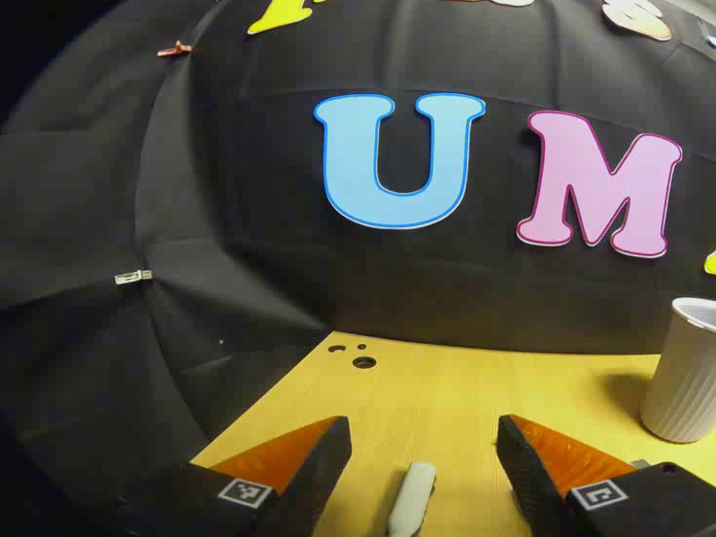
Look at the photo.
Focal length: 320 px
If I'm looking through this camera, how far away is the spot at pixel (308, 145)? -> Approximately 0.609 m.
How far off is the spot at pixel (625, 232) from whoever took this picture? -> Around 0.454 m.
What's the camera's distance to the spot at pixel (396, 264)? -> Approximately 0.646 m.
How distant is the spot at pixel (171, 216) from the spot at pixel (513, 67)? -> They're about 0.818 m apart.
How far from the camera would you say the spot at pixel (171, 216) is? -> Depth: 0.633 m.
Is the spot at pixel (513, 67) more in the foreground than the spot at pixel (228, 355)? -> yes
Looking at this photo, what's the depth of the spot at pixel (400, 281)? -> That's 0.656 m.
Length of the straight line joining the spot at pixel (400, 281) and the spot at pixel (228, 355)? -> 0.484 m or so.
